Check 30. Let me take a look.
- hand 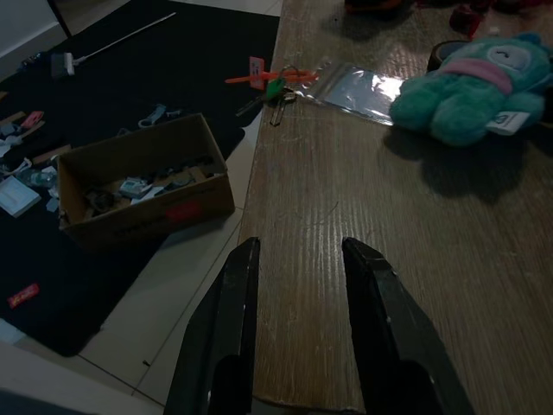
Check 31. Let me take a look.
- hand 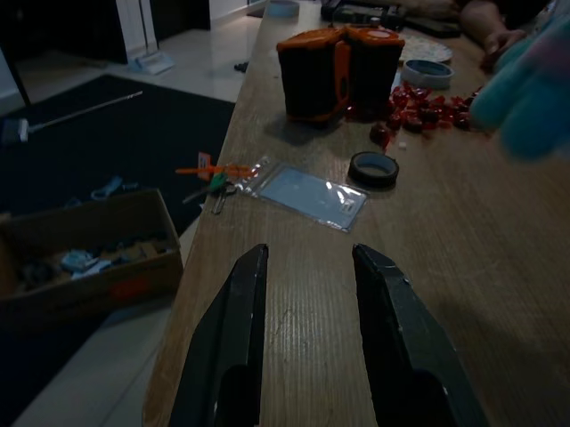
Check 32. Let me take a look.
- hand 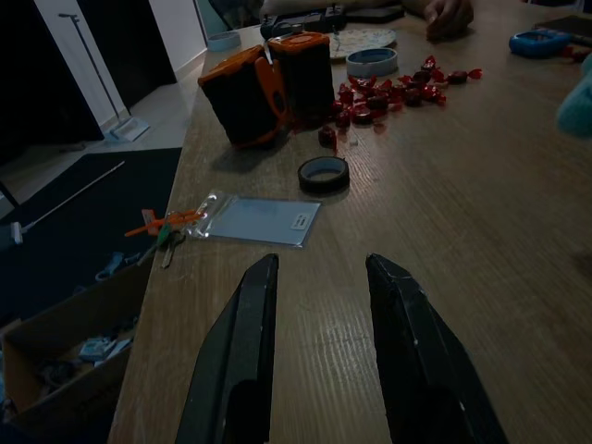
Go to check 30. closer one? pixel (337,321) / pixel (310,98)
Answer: pixel (337,321)
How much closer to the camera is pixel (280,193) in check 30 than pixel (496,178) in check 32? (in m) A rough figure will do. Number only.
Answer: 0.10
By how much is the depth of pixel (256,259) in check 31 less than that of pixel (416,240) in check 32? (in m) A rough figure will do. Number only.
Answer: 0.17
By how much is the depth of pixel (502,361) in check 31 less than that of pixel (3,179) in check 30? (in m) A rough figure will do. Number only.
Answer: 0.88
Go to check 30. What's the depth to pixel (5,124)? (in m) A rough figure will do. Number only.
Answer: 1.22
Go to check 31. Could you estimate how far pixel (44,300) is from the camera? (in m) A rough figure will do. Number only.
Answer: 0.83
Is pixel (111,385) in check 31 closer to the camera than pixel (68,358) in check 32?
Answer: Yes.
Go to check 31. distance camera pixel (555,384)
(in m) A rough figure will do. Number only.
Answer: 0.20
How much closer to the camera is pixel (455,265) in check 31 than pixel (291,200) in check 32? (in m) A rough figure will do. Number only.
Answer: 0.06
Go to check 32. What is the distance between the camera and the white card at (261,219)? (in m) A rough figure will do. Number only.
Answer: 0.32
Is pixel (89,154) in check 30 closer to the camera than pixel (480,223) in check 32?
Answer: No.
